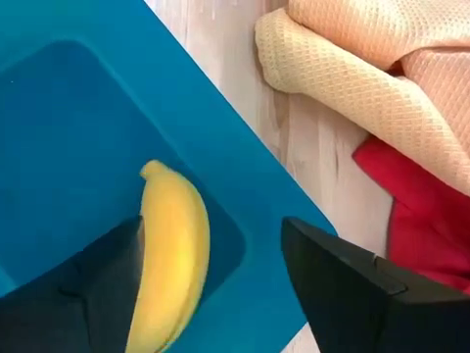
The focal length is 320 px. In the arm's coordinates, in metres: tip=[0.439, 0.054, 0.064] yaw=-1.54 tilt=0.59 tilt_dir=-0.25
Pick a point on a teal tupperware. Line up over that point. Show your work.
Teal tupperware: at (26, 137)
Going straight down, the gripper lands at: (201, 232)
Offset right in the picture ≈ -0.086 m
Offset up in the picture ≈ 0.050 m
Picture right, in the arm's axes = (cos(yaw), sin(yaw)) = (cos(-1.54), sin(-1.54)) = (0.031, -1.000)
Picture up, in the arm's axes = (-sin(yaw), cos(yaw)) = (1.000, 0.031)
Move = offset right * picture right + offset up * picture up = -0.086 * (0.031, -1.000) + 0.050 * (1.000, 0.031) = (0.047, 0.088) m
Goal = tip + move = (0.439, 0.054) + (0.047, 0.088) = (0.486, 0.142) m
Length of the move = sqrt(0.047^2 + 0.088^2) = 0.100 m
Already lined up (within 0.02 m)? 0.100 >= 0.02, so no
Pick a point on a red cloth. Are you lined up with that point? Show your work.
Red cloth: at (428, 230)
Going straight down, the gripper lands at: (201, 232)
Offset right in the picture ≈ 0.150 m
Offset up in the picture ≈ 0.004 m
Picture right, in the arm's axes = (cos(yaw), sin(yaw)) = (cos(-1.54), sin(-1.54)) = (0.031, -1.000)
Picture up, in the arm's axes = (-sin(yaw), cos(yaw)) = (1.000, 0.031)
Move = offset right * picture right + offset up * picture up = 0.150 * (0.031, -1.000) + 0.004 * (1.000, 0.031) = (0.009, -0.150) m
Goal = tip + move = (0.439, 0.054) + (0.009, -0.150) = (0.448, -0.096) m
Length of the move = sqrt(0.009^2 + (-0.150)^2) = 0.150 m
Lined up (within 0.02 m)? 0.150 >= 0.02, so no
